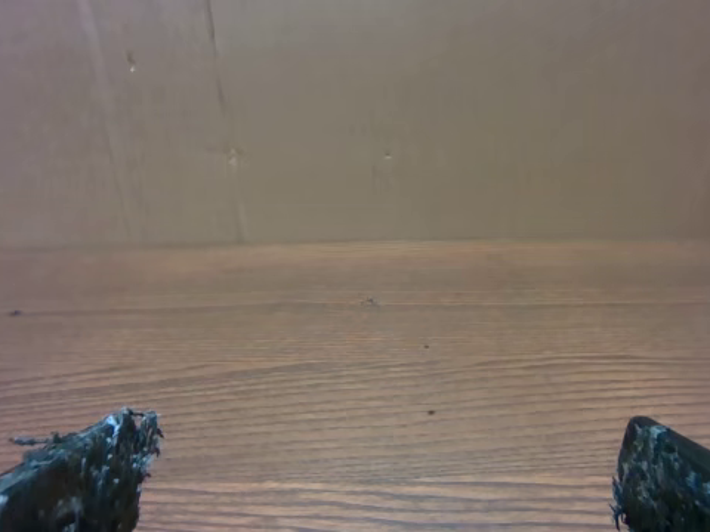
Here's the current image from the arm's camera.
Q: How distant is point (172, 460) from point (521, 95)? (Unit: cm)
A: 50.5 cm
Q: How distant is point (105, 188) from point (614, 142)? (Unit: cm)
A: 63.7 cm
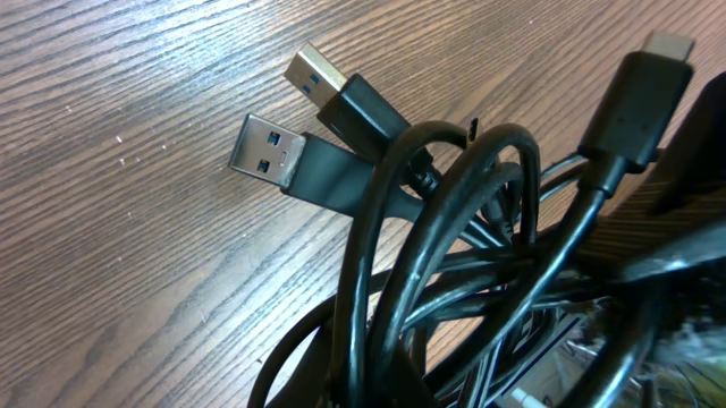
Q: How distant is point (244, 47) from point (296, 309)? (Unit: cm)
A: 16.2 cm
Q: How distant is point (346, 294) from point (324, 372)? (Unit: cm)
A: 1.5 cm
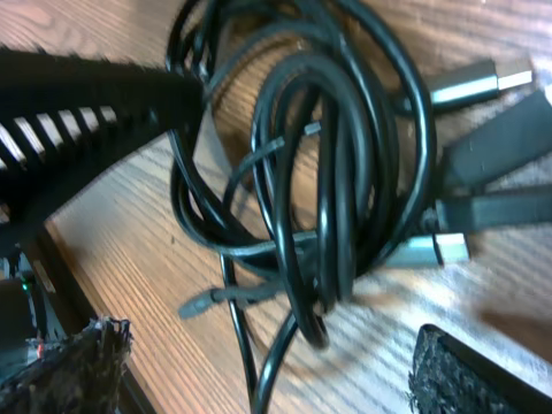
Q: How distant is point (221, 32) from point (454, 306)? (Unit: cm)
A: 14.4 cm
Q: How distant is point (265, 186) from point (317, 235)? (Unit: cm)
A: 4.6 cm
